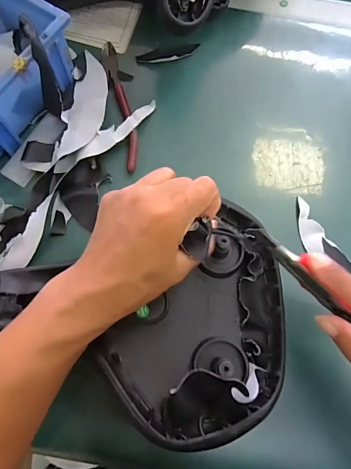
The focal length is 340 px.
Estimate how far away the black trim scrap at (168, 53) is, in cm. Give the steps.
Edge pixels: (135, 58), (197, 49)
Physical span: about 7.3 cm
Span in the image = sqrt((197 - 135)^2 + (58 - 49)^2) = 63 px
Distance = focal length * physical span / span in the image = 340 * 7.3 / 63 = 39.4 cm
